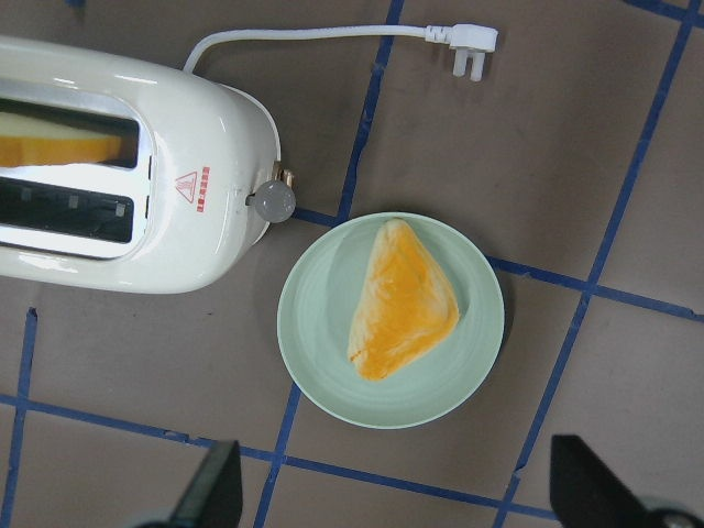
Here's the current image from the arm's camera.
The range offset of point column 475, row 66 beyond the small round silver knob at column 273, row 200 is 11.0 cm.
A string stretched from point column 475, row 66 to the small round silver knob at column 273, row 200 would measure 21.6 cm.
The segment joining point column 274, row 466 and point column 243, row 257 has a length of 21.0 cm.
The camera depth at point column 446, row 355 is 47.1 cm.
The depth of point column 243, row 257 is 44.9 cm.
Point column 503, row 367 sits 48.2 cm from the camera.
distance from point column 446, row 355 to point column 437, row 371 is roughly 1.7 cm
From the viewpoint of this photo, point column 419, row 162 is 43.5 cm away.
